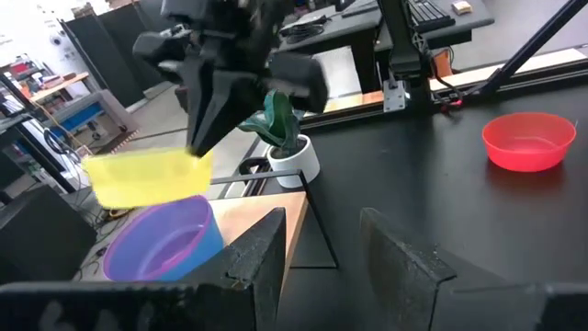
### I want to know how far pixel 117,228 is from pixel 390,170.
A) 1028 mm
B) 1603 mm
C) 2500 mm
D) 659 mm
C)

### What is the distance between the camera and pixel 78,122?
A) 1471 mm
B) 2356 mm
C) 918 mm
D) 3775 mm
D)

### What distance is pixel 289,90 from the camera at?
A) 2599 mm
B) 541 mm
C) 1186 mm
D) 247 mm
D)

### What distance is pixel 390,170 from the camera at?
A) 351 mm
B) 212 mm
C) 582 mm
C)

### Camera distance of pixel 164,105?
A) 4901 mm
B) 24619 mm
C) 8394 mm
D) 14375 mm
A)

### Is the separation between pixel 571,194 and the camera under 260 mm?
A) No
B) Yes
A)

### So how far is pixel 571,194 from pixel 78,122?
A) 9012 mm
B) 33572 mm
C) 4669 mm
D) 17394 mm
C)

